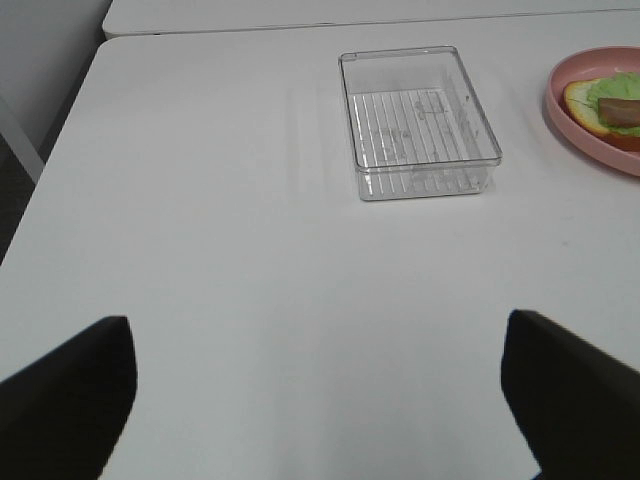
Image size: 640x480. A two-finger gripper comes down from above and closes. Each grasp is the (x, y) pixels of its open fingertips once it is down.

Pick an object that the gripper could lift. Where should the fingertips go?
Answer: [[442, 112], [487, 110]]

